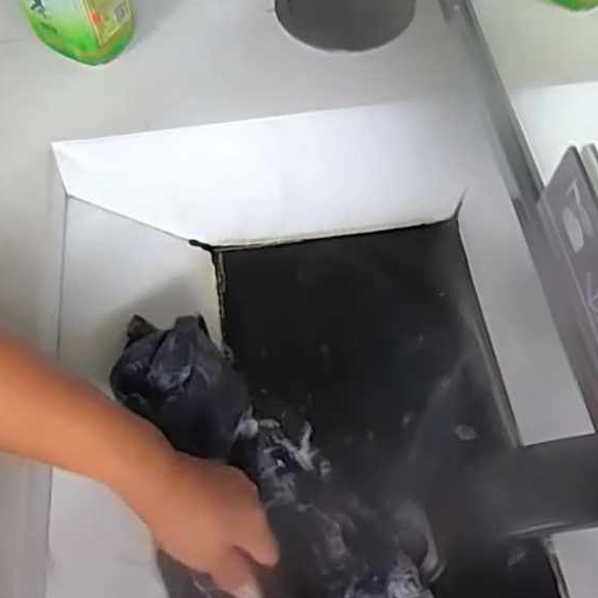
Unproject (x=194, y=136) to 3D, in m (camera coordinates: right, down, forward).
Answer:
(-0.101, -0.156, 0.627)

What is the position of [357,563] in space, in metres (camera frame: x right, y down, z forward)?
(0.045, 0.209, 0.586)

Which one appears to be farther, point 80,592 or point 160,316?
point 160,316

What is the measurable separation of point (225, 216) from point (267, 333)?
0.410ft

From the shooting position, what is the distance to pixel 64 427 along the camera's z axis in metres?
0.435

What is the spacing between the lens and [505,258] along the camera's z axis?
669mm

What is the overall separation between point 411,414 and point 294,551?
15.5 centimetres

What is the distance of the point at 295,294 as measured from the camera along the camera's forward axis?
2.278 feet

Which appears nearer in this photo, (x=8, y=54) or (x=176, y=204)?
(x=8, y=54)

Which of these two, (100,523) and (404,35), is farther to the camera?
(404,35)

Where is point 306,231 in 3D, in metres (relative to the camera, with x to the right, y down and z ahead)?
(0.007, -0.073, 0.708)

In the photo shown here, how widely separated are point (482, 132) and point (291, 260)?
22.9 centimetres

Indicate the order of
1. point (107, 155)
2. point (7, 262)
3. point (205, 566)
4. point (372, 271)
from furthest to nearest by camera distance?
point (372, 271)
point (107, 155)
point (7, 262)
point (205, 566)

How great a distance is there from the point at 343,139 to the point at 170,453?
1.102ft

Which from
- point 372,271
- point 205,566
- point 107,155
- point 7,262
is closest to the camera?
point 205,566

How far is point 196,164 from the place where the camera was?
0.647 meters

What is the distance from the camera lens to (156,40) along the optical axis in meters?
0.667

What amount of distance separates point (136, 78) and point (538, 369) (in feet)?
1.541

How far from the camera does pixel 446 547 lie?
0.591 metres

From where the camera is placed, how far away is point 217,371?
1.931 ft

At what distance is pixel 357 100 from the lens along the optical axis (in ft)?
2.062

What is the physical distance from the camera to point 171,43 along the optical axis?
2.188 ft

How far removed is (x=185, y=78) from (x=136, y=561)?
1.417 feet
